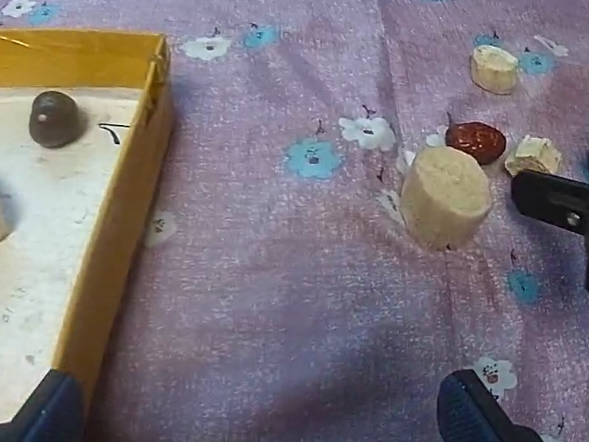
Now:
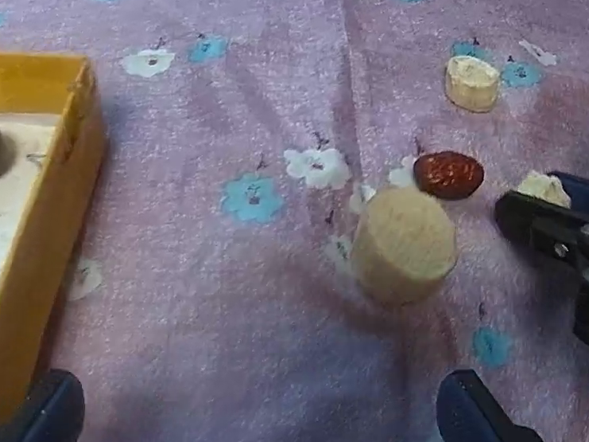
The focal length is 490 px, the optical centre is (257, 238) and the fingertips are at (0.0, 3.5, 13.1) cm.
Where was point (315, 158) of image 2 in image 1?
[365, 125]
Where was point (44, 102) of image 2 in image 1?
[119, 75]
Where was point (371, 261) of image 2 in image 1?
[419, 207]
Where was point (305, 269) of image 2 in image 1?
[362, 216]
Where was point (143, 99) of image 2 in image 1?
[205, 78]
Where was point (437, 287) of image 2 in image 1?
[475, 233]
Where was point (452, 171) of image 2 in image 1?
[480, 138]
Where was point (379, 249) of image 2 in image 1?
[427, 192]
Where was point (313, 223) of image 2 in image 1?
[368, 177]
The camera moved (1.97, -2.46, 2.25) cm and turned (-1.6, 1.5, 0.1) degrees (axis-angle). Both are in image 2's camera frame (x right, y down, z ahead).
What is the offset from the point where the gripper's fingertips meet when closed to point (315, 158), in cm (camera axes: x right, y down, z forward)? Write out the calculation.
Match in image 1: (365, 125)
Lens distortion: too large to triangulate
Depth by eye ≈ 18.2 cm
Right of the camera = (x - centre x) · depth / focal length = (315 - 257) · 18.2 / 490 = 2.2 cm
Down from the camera = (y - centre y) · depth / focal length = (158 - 238) · 18.2 / 490 = -3.0 cm
From the fingertips = (right, down, depth) - fingertips = (2.2, -3.0, 18.2) - (0.0, 3.5, 13.1) = (2.2, -6.5, 5.1) cm
Between the fingers? no
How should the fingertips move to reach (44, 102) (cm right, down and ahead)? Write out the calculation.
Match in image 1: (119, 75)
Lens distortion: too large to triangulate
Depth by eye ≈ 19.4 cm
Right of the camera ≈ -9.3 cm
Down from the camera ≈ -6.0 cm
From the fingertips = (right, down, depth) - fingertips = (-9.3, -6.0, 19.4) - (0.0, 3.5, 13.1) = (-9.3, -9.5, 6.3) cm
Between the fingers? no
